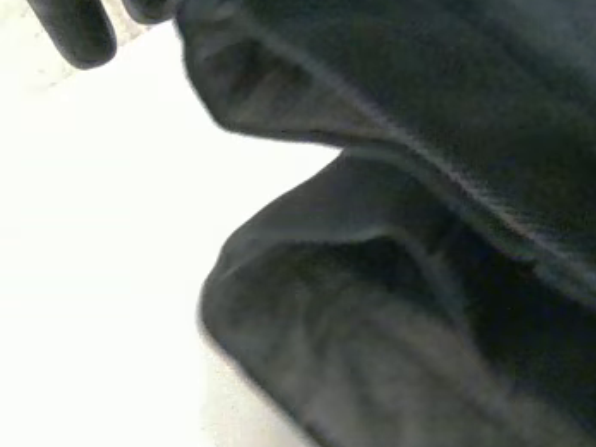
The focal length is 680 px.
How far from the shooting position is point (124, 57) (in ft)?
1.811

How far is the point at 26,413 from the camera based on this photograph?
325 mm

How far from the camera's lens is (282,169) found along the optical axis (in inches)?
15.68

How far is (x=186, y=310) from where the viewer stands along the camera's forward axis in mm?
345

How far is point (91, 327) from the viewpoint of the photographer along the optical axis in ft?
1.161

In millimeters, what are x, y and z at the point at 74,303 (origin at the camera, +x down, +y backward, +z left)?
(43, -370, 118)

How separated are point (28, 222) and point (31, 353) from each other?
0.109 meters

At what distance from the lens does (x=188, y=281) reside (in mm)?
358

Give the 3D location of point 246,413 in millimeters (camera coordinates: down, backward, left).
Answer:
(82, -294, 22)

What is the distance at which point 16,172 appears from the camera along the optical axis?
1.566ft

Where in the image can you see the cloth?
(524, 143)

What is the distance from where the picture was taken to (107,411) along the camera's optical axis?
1.029ft

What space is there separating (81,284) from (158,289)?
0.049 m
